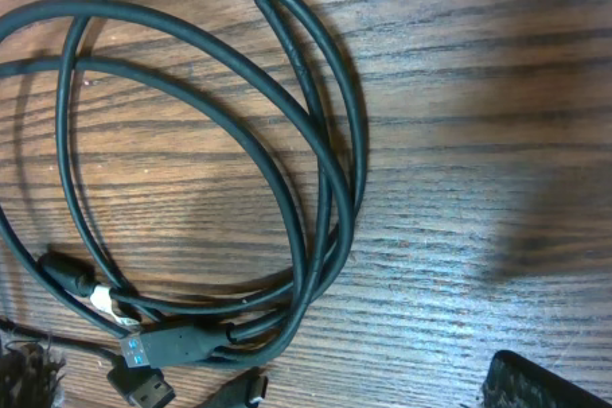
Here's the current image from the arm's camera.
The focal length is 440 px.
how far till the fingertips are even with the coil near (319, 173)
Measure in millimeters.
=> 35 mm in the pointing direction.
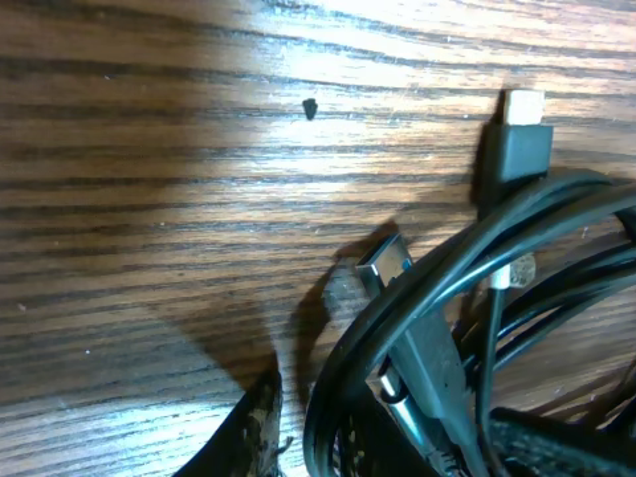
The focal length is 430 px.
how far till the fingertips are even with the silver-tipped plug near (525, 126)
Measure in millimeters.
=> 11 mm in the pointing direction.
